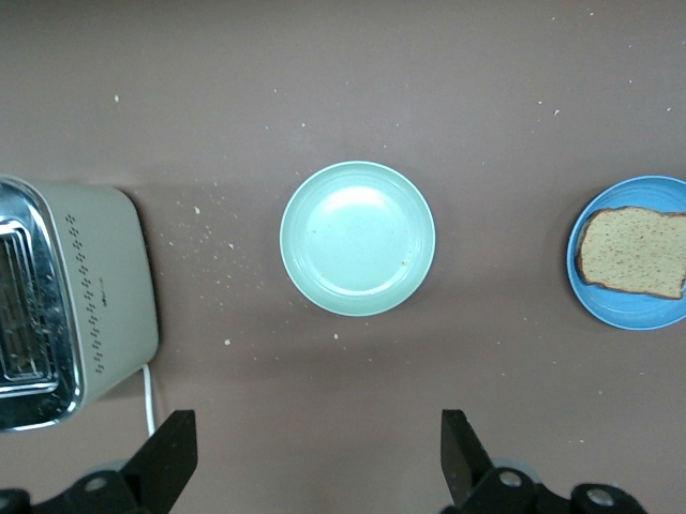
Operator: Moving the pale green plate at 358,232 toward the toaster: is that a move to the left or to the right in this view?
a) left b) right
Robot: a)
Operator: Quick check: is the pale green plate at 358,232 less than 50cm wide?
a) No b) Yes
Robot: b)
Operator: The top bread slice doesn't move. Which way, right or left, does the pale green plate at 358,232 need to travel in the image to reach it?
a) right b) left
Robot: a)
